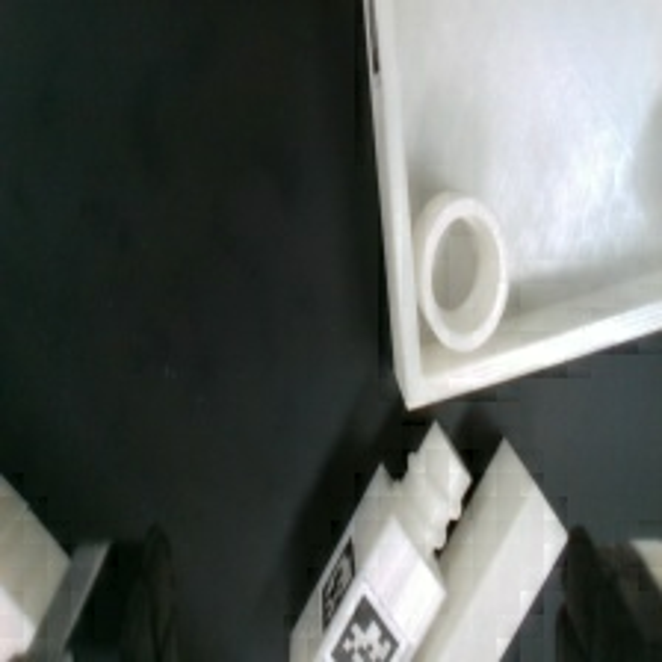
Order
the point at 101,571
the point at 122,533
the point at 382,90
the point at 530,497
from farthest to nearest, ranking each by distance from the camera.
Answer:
the point at 122,533 → the point at 530,497 → the point at 382,90 → the point at 101,571

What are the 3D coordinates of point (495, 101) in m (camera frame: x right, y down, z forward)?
(0.065, -0.052, 0.192)

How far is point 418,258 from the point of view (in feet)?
0.57

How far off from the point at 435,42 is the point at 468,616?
13.1cm

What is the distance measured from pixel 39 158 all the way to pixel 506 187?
0.623 feet

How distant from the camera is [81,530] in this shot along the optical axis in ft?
0.67

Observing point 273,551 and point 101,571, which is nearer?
point 101,571

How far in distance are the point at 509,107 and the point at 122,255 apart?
16.3cm

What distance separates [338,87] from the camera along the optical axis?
7.48 inches

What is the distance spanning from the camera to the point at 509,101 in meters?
0.19

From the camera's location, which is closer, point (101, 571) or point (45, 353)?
point (101, 571)

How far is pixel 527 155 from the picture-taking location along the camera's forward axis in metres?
0.20

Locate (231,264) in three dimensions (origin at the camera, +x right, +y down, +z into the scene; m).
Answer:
(-0.044, -0.014, 0.196)

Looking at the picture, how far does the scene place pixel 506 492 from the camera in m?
0.19

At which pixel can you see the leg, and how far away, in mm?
[474, 539], 197 mm

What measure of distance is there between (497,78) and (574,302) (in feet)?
0.21

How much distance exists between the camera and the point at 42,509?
0.665ft

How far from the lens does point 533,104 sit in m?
0.19
